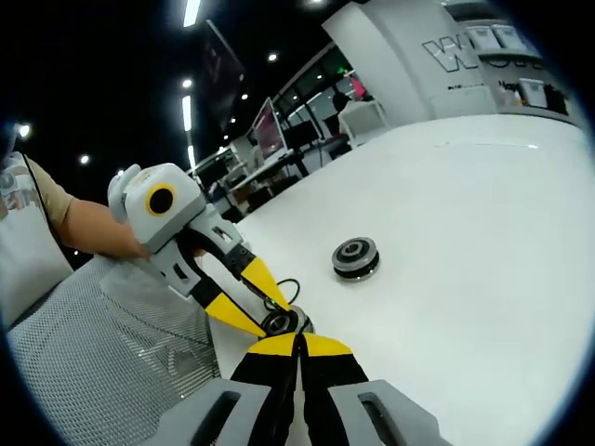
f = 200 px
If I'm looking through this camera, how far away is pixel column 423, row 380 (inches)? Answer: 2.7 in
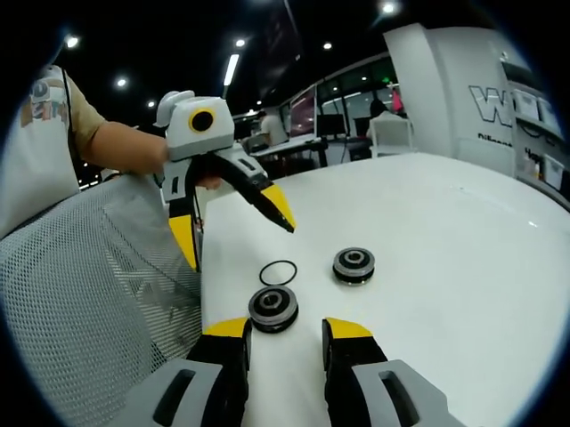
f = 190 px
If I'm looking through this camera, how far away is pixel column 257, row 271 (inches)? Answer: 8.5 in
